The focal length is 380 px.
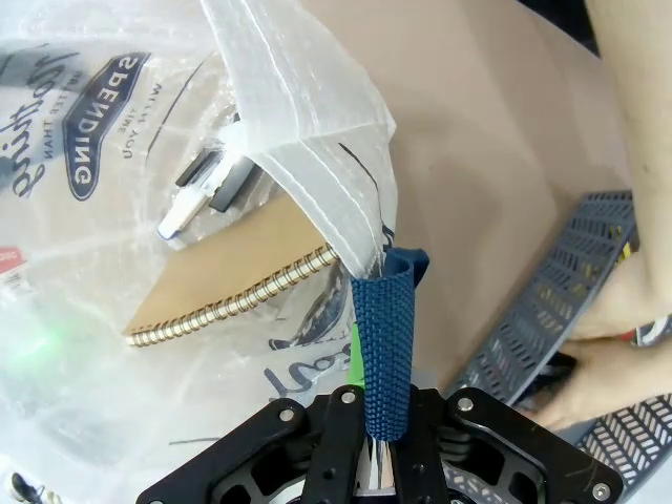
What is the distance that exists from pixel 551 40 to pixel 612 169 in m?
0.15

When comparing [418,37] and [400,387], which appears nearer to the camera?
[400,387]

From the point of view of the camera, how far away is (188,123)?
0.26m

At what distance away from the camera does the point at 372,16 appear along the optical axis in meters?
0.32

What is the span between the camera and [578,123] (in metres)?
0.32

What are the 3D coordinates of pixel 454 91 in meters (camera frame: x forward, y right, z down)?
(0.329, 0.107, -0.158)

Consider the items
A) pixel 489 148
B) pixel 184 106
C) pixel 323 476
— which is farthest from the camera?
pixel 489 148

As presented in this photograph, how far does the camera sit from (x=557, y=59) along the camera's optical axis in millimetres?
306

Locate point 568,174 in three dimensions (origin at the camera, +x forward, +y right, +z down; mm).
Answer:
(327, 225, -83)

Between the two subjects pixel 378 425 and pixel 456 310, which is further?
pixel 456 310

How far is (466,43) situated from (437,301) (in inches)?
10.14

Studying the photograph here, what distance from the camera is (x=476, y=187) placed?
341mm

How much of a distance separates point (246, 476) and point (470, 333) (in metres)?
0.32

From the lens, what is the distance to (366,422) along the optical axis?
0.09 meters

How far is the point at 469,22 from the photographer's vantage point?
0.31 meters

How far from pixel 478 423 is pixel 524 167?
1.020ft

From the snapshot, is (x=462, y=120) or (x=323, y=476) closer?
(x=323, y=476)

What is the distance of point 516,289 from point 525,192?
9.6 centimetres

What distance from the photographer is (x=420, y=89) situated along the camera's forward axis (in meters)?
0.33

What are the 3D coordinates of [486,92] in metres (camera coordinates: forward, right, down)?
(0.325, 0.139, -0.159)

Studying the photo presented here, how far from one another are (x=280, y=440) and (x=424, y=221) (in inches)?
11.46

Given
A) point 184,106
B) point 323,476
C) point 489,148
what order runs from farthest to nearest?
point 489,148, point 184,106, point 323,476

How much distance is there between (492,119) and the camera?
0.33 m
